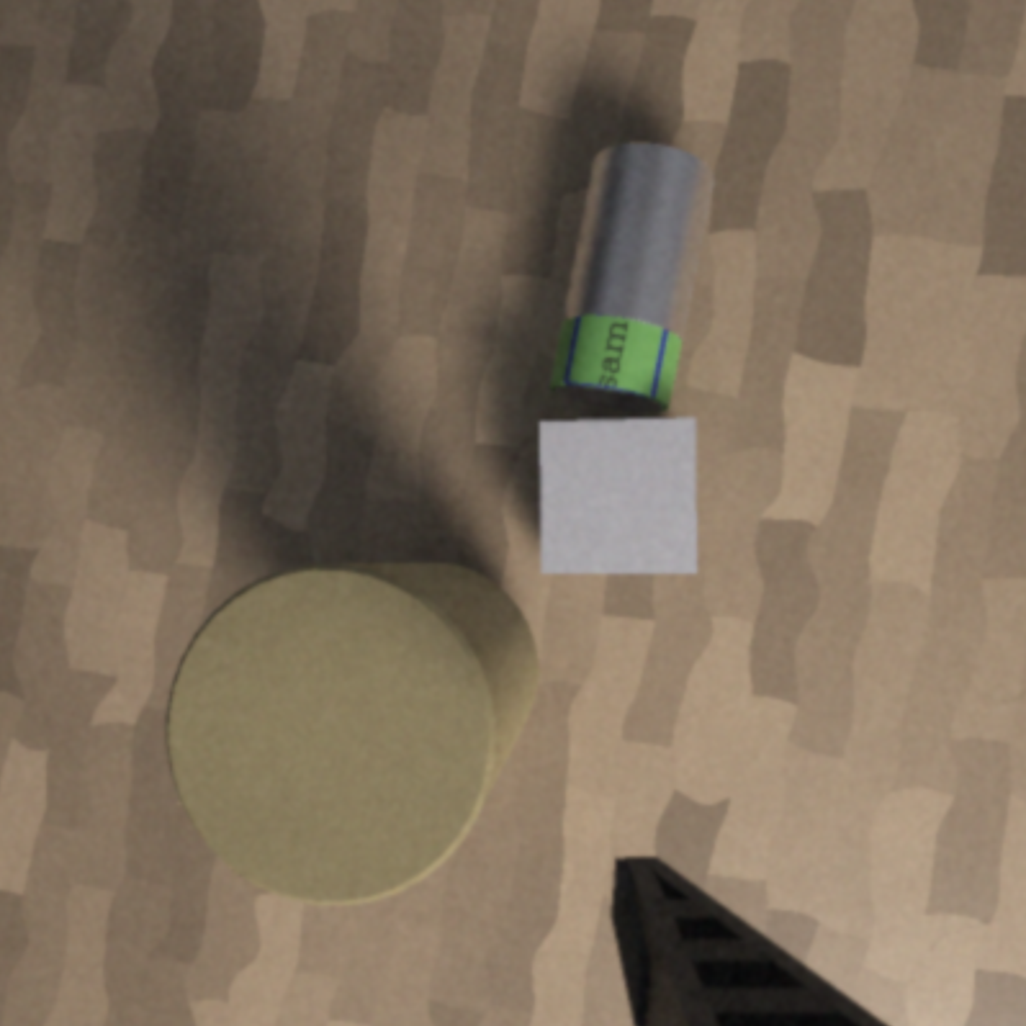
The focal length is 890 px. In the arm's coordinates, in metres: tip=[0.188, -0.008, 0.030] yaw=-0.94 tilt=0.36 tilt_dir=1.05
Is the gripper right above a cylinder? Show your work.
Cylinder: at (348, 723)
Where the gripper would land: (355, 817)
Offset right in the picture ≈ -0.001 m
Offset up in the picture ≈ 0.013 m
Picture right, in the arm's axes = (cos(yaw), sin(yaw)) = (cos(-0.94), sin(-0.94)) = (0.590, -0.808)
Picture up, in the arm's axes = (-sin(yaw), cos(yaw)) = (0.808, 0.590)
Move = offset right × picture right + offset up × picture up = -0.001 × (0.590, -0.808) + 0.013 × (0.808, 0.590) = (0.010, 0.008) m
Target = tip + move = (0.188, -0.008) + (0.010, 0.008) = (0.198, 0.000) m
Length of the move = √(0.010² + 0.008²) = 0.013 m
Lined up (within 0.02 m)? 0.013 < 0.02, so yes
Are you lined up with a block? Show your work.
Block: at (618, 497)
Where the gripper would land: (355, 817)
Offset right in the picture ≈ 0.037 m
Offset up in the picture ≈ 0.049 m
Picture right, in the arm's axes = (cos(yaw), sin(yaw)) = (cos(-0.94), sin(-0.94)) = (0.590, -0.808)
Picture up, in the arm's axes = (-sin(yaw), cos(yaw)) = (0.808, 0.590)
Move = offset right × picture right + offset up × picture up = 0.037 × (0.590, -0.808) + 0.049 × (0.808, 0.590) = (0.061, -0.001) m
Target = tip + move = (0.188, -0.008) + (0.061, -0.001) = (0.249, -0.009) m
Length of the move = √(0.061² + (-0.001)²) = 0.061 m
Lined up (within 0.02 m)? 0.061 ≥ 0.02, so no
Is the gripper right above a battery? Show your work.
Battery: at (633, 279)
Where the gripper would land: (355, 817)
Offset right in the picture ≈ 0.040 m
Offset up in the picture ≈ 0.094 m
Picture right, in the arm's axes = (cos(yaw), sin(yaw)) = (cos(-0.94), sin(-0.94)) = (0.590, -0.808)
Picture up, in the arm's axes = (-sin(yaw), cos(yaw)) = (0.808, 0.590)
Move = offset right × picture right + offset up × picture up = 0.040 × (0.590, -0.808) + 0.094 × (0.808, 0.590) = (0.100, 0.023) m
Target = tip + move = (0.188, -0.008) + (0.100, 0.023) = (0.288, 0.015) m
Length of the move = √(0.100² + 0.023²) = 0.103 m
Lined up (within 0.02 m)? 0.103 ≥ 0.02, so no
